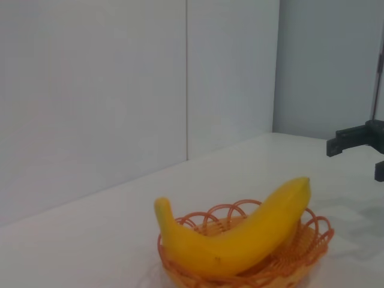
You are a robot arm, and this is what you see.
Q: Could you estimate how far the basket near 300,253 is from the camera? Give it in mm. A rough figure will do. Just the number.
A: 367
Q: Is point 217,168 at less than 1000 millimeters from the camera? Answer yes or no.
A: Yes.
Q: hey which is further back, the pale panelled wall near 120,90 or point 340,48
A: point 340,48
